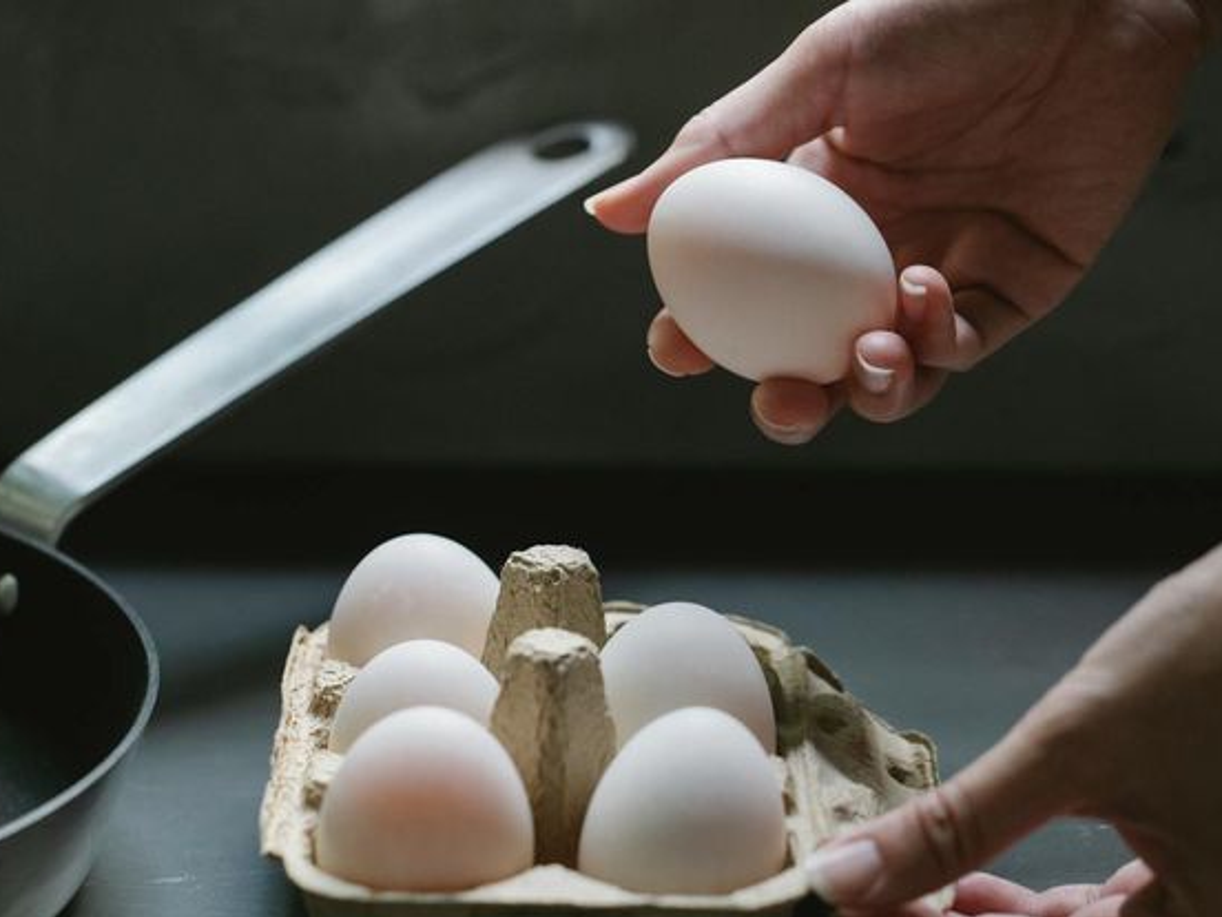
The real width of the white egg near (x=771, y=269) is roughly 1.8 inches.
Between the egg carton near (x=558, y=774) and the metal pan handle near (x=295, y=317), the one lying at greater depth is the metal pan handle.
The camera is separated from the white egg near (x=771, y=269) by 27.7 inches.
